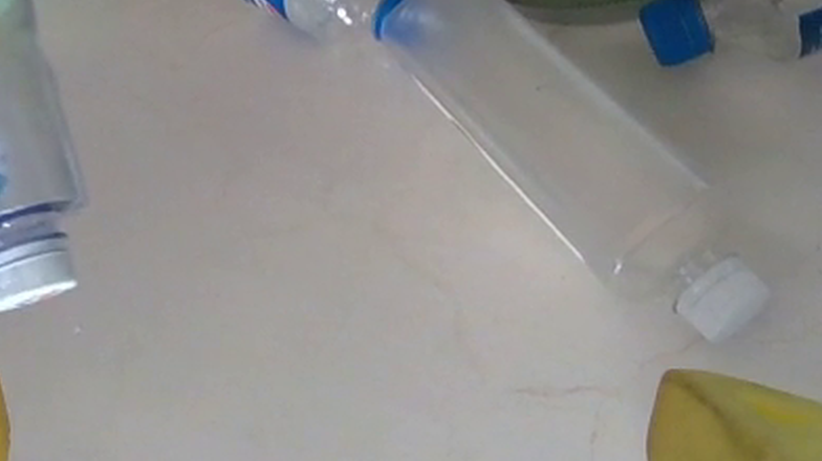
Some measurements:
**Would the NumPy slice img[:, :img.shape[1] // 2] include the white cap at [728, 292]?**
No.

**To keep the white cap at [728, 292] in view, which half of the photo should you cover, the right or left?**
Left.

